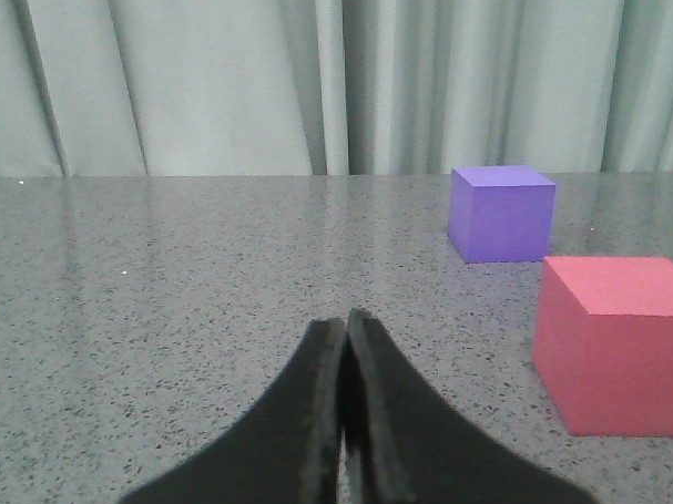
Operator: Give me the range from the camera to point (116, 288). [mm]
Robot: Roughly 372 millimeters.
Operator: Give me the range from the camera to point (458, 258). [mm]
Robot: Roughly 414 millimeters.
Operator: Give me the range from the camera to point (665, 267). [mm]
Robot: Roughly 254 millimeters.
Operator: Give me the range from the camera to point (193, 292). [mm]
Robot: Roughly 366 millimeters.
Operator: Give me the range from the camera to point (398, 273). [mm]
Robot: Roughly 390 millimeters.
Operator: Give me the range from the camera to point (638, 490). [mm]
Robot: Roughly 208 millimeters.
